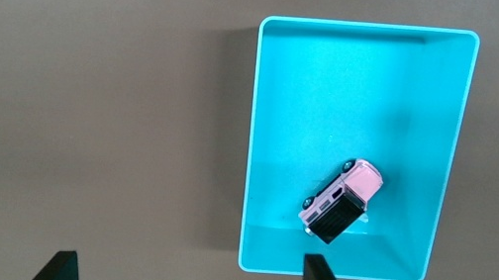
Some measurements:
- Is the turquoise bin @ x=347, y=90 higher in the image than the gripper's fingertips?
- Yes.
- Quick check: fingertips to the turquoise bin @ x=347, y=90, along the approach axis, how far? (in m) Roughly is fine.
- Roughly 0.37 meters.
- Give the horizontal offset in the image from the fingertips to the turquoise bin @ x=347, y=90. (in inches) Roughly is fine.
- 7 inches right.
